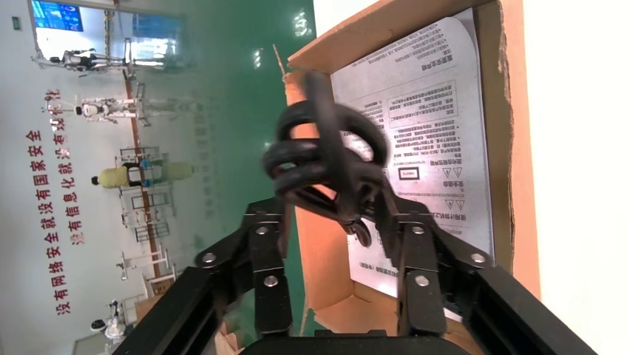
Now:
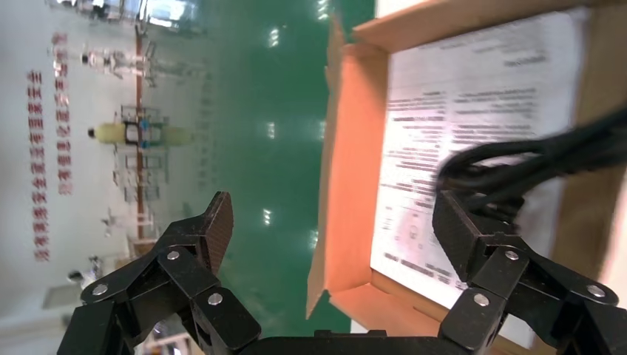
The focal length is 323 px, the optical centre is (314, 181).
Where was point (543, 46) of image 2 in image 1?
[447, 47]
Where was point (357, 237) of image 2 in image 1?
[329, 249]
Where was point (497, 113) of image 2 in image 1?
[426, 113]
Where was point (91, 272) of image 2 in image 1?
[113, 318]
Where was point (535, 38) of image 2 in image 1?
[439, 41]
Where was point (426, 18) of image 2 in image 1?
[346, 38]
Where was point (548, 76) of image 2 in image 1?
[459, 75]
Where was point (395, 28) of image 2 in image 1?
[323, 50]
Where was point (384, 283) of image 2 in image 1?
[363, 289]
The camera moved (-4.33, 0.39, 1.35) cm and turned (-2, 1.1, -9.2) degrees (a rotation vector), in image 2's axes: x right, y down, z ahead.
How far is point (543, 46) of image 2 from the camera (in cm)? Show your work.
Match in image 1: (447, 47)
Lens distortion: small
With the camera's turn undone = (447, 47) rotated by (2, -1.1, 9.2) degrees = (462, 58)
Parallax in x = 462 - 543 = -81 px
Pixels from centre = 462 - 314 = 148 px
Depth = (focal length * move right - pixels from centre * move ahead) / parallax = (323 * (-4.33) - 148 * 1.35) / (-81) = (-1398.59 - 199.8) / (-81) = -1598.39 / (-81) = 19.7 cm
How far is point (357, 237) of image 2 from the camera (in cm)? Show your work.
Match in image 1: (329, 249)
Lens distortion: small
With the camera's turn undone = (329, 249) rotated by (2, -1.1, 9.2) degrees = (313, 238)
Parallax in x = 313 - 357 = -44 px
Pixels from centre = 313 - 314 = -1 px
Depth = (focal length * move right - pixels from centre * move ahead) / parallax = (323 * (-4.33) - (-1) * 1.35) / (-44) = (-1398.59 - (-1.35)) / (-44) = -1397.24 / (-44) = 31.8 cm
